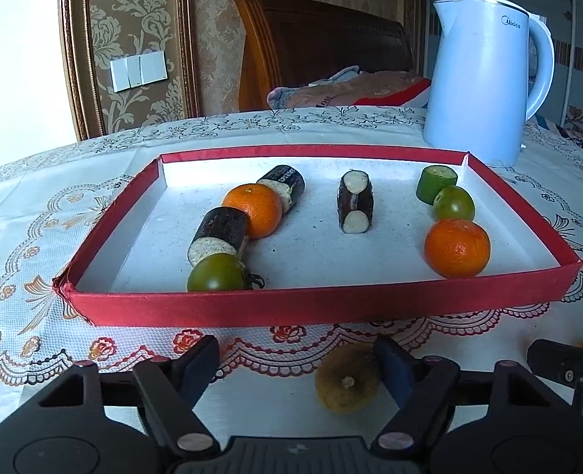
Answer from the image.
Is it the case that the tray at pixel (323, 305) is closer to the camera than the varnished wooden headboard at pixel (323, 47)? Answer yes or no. yes
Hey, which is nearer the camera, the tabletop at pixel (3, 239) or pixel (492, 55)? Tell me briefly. The tabletop at pixel (3, 239) sits closer.
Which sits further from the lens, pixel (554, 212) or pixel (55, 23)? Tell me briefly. Pixel (55, 23) lies farther out.
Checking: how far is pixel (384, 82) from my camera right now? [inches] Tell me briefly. Somewhere near 57.1 inches.
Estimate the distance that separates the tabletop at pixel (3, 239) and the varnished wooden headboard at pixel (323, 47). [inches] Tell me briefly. They're about 58.1 inches apart.
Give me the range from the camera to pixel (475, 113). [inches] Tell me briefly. I'd say 14.8 inches.
